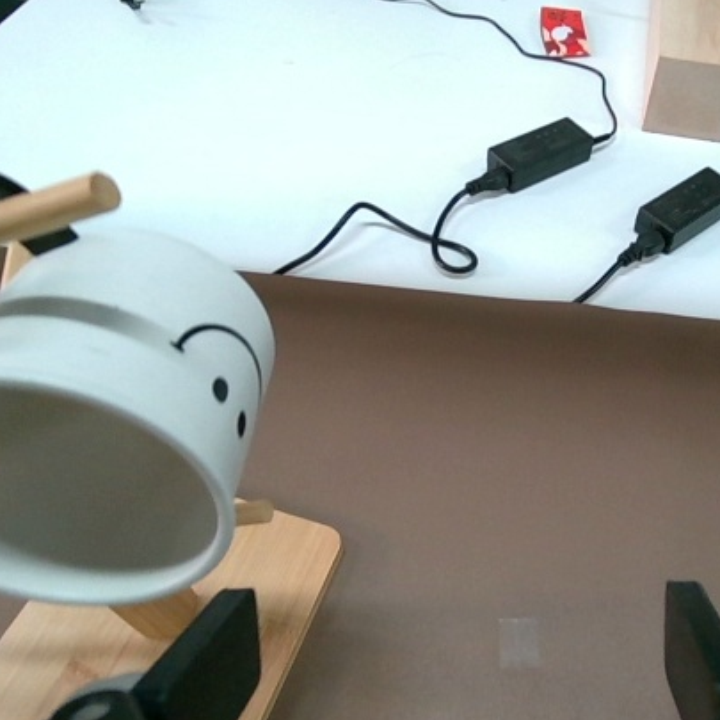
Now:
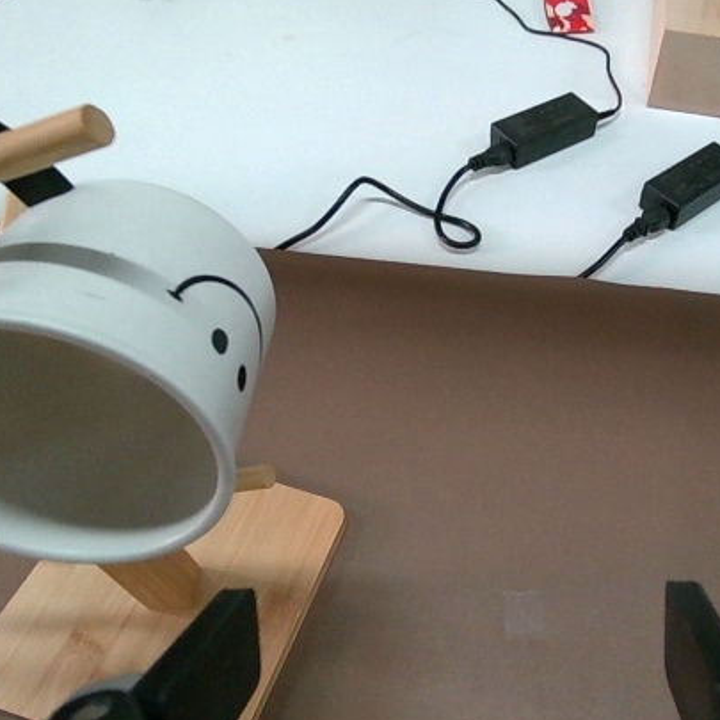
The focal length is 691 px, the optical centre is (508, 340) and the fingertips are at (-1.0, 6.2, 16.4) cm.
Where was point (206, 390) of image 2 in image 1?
[206, 439]
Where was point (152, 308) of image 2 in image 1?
[154, 361]
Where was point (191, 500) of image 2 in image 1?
[190, 544]
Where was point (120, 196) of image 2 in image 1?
[123, 246]
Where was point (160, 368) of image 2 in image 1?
[161, 421]
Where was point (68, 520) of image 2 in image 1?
[68, 561]
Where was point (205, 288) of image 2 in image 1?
[206, 338]
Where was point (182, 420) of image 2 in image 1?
[182, 469]
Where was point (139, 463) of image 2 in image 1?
[139, 504]
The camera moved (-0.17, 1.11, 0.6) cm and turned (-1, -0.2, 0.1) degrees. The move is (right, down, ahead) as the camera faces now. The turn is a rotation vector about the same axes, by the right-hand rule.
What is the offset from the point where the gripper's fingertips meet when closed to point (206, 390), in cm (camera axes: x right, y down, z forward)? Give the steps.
Same point in image 1: (206, 439)
Lens distortion: small
Corrected for the turn = (206, 439) rotated by (1, 0.2, -0.1) degrees = (210, 427)
Parallax in y = 427 − 390 = 37 px
Pixels from centre = 427 − 340 = 87 px
Depth = (focal length × move down − pixels from centre × move ahead) / parallax = (691 × 1.11 − 87 × 0.6) / 37 = (767.01 − 52.2) / 37 = 714.81 / 37 = 19.3 cm
Right of the camera = (x − centre x) × depth / focal length = (206 − 508) × 19.3 / 691 = -8.4 cm
Down from the camera = (y − centre y) × depth / focal length = (390 − 340) × 19.3 / 691 = 1.4 cm
Offset = (right, down, depth) − fingertips = (-8.4, 1.4, 19.3) − (-1.0, 6.2, 16.4) = (-7.4, -4.8, 2.9) cm
Would closing now pinch that exact spot? no
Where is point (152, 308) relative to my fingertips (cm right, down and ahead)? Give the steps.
Same point in image 1: (154, 361)
Lens distortion: small
Corrected for the turn = (154, 361) rotated by (1, 0.2, -0.1) degrees = (157, 350)
Parallax in y = 350 − 308 = 42 px
Pixels from centre = 350 − 340 = 10 px
Depth = (focal length × move down − pixels from centre × move ahead) / parallax = (691 × 1.11 − 10 × 0.6) / 42 = (767.01 − 6) / 42 = 761.01 / 42 = 18.1 cm
Right of the camera = (x − centre x) × depth / focal length = (152 − 508) × 18.1 / 691 = -9.3 cm
Down from the camera = (y − centre y) × depth / focal length = (308 − 340) × 18.1 / 691 = -0.8 cm
Offset = (right, down, depth) − fingertips = (-9.3, -0.8, 18.1) − (-1.0, 6.2, 16.4) = (-8.3, -7.0, 1.7) cm
Would closing now pinch that exact spot? no
